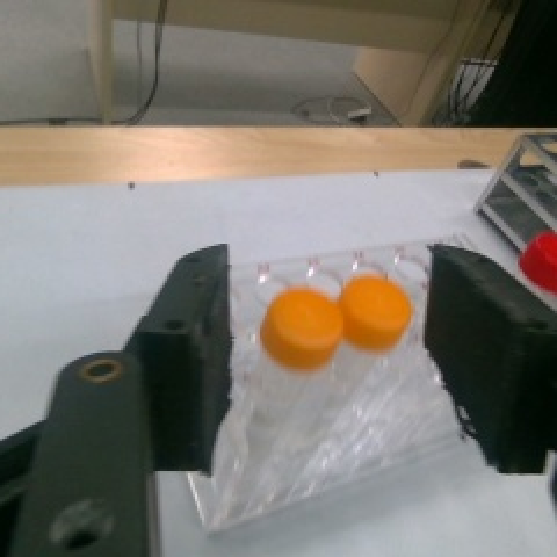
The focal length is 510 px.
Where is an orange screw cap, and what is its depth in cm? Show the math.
Location: (302, 328)
Edge pixels: (283, 366), (320, 293)
Span in the image = √((320 - 283)² + (366 - 293)²) = 82 px
Physical span ≈ 2.2 cm
Distance = focal length · physical span / span in the image = 510 · 2.2 / 82 = 13.7 cm
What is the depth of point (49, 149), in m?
0.377
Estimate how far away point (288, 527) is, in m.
0.211
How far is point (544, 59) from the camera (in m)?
1.374
